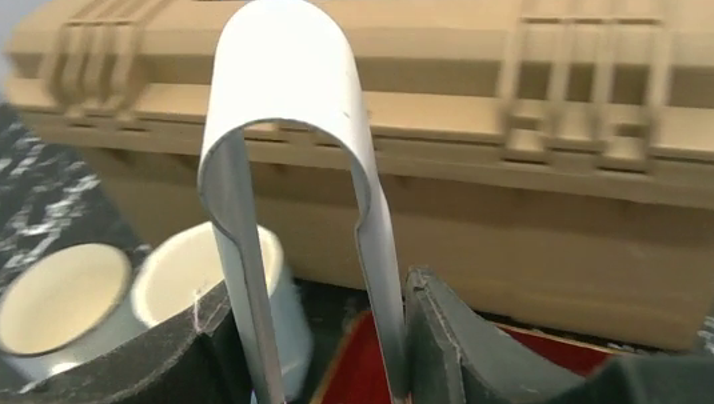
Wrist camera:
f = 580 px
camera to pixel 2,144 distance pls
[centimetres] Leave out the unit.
69.8
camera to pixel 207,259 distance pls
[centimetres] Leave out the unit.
33.1
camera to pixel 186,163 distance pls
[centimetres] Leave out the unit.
36.3
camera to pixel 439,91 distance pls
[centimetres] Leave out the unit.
25.7
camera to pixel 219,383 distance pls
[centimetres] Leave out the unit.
9.9
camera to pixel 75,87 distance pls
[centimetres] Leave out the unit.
32.3
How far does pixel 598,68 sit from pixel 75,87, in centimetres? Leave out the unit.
27.0
